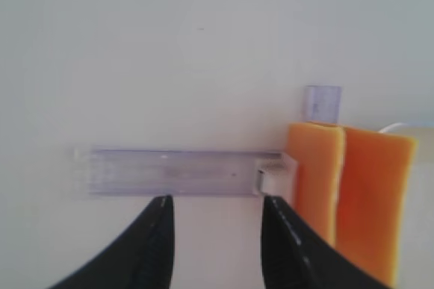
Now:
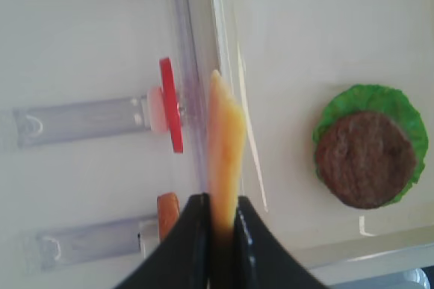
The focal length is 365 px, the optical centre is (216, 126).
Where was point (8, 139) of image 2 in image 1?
out of view
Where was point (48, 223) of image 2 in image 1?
out of view
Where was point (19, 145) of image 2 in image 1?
out of view
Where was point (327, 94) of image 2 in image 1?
out of view
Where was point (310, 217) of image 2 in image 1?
out of view
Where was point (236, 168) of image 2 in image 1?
moved
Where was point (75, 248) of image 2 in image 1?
out of view
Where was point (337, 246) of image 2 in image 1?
out of view
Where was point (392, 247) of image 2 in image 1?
out of view
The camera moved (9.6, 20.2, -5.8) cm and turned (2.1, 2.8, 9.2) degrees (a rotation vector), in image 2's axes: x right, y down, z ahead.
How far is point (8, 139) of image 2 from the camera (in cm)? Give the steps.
In image 1: out of view, so can't triangulate
Depth ≈ 32.6 cm
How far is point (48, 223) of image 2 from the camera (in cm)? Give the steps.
In image 1: out of view, so can't triangulate
Depth ≈ 33.5 cm
